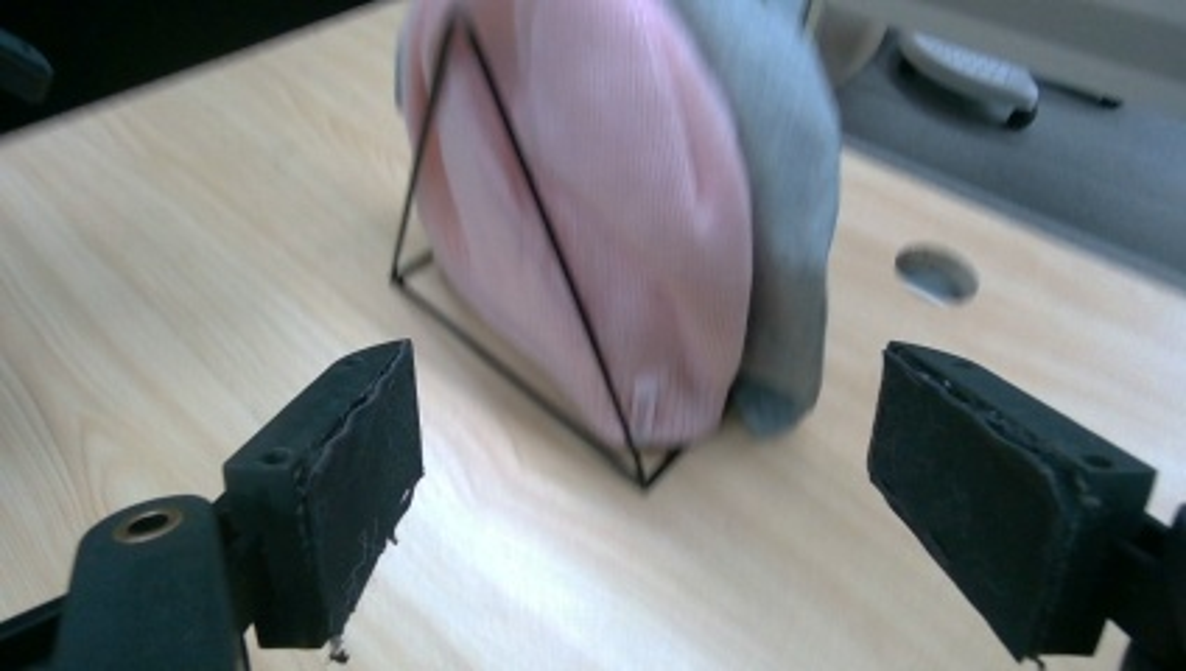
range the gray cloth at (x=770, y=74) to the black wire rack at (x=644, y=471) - 17.3 centimeters
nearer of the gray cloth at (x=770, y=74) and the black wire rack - the gray cloth
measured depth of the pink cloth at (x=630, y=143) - 17.7 centimeters
